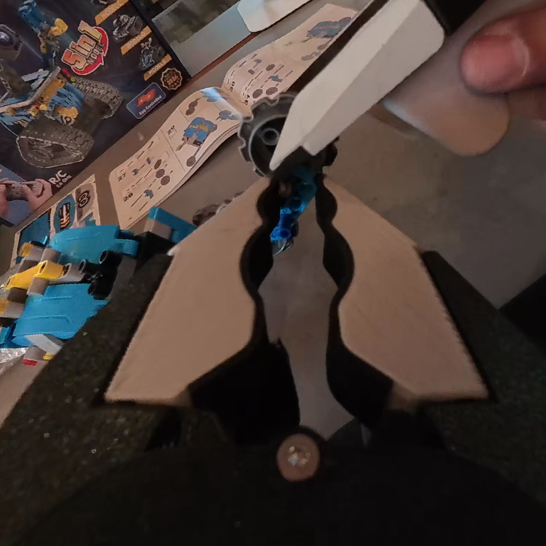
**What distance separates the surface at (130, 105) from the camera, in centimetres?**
50.9

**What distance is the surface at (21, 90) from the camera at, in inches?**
17.3

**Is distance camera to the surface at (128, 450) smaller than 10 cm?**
yep

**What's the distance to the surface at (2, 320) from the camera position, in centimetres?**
22.0

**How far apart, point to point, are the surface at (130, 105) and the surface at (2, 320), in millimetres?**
391

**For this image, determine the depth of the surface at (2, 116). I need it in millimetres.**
447

